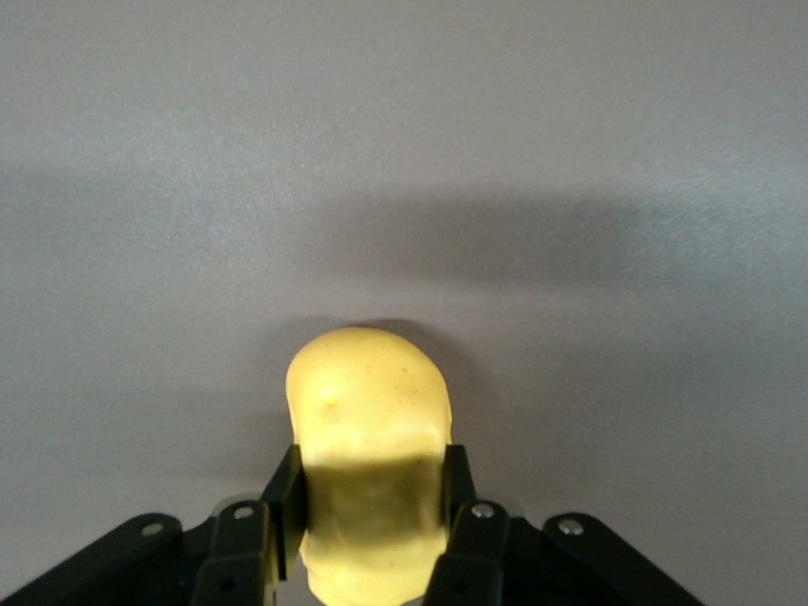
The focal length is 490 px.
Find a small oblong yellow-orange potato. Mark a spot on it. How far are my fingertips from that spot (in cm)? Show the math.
Where the fingertips would meet: at (377, 493), depth ≈ 16.4 cm
Small oblong yellow-orange potato: at (368, 429), depth ≈ 13.7 cm
Ahead = object depth − fingertip depth = 13.7 − 16.4 = -2.7 cm
Right of the fingertips ≈ -0.1 cm
Down from the fingertips ≈ -2.8 cm
Straight-line distance = √(ahead² + right² + down²) = √((-2.7)² + (-0.1)² + (-2.8)²) = 3.9 cm
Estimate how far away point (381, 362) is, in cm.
14.4
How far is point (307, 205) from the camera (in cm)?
16.3
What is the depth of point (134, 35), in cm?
15.4
